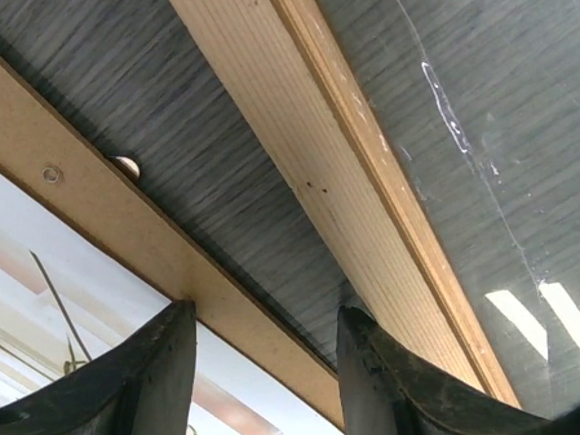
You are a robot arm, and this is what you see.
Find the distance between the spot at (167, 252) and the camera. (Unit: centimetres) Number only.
13.8

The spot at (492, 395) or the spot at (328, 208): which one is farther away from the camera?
spot at (492, 395)

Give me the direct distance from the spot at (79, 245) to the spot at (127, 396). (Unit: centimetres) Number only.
6.4

